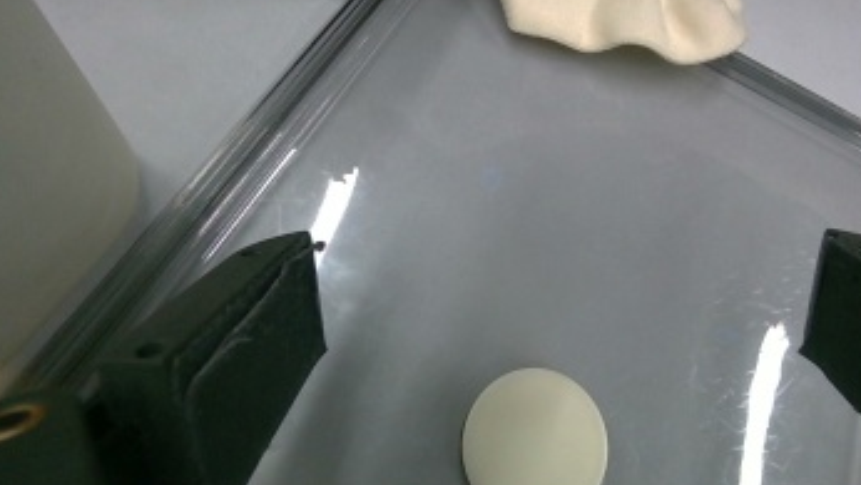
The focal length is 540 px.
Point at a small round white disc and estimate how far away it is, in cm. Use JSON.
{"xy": [533, 431], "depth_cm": 12.7}
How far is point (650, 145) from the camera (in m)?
0.17
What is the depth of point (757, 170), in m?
0.18
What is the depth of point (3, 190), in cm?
8.5
